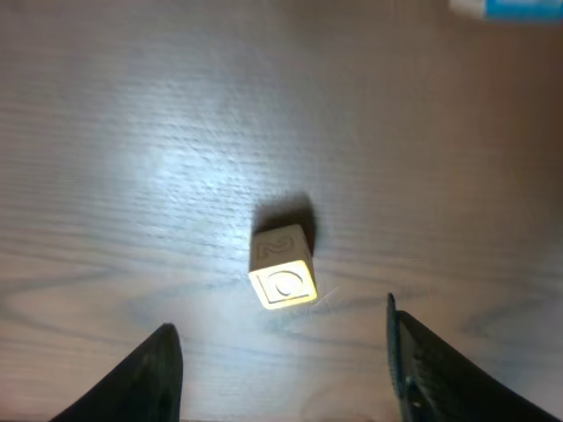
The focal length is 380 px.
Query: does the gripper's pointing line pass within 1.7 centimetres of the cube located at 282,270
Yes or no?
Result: No.
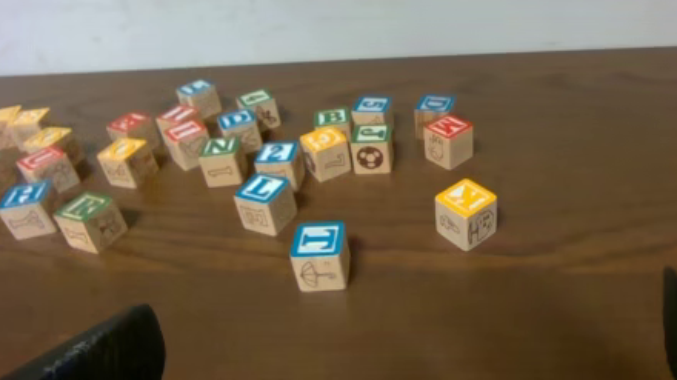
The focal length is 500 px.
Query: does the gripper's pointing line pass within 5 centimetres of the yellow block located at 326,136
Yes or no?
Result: No.
